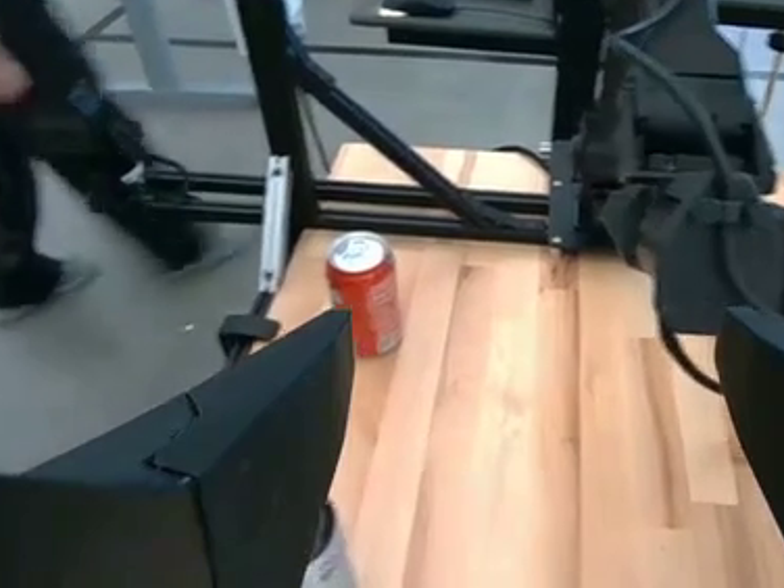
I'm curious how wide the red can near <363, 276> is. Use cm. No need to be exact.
6 centimetres

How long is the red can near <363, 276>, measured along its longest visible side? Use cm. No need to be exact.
13 centimetres

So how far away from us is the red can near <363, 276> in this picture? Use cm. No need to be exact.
61 centimetres

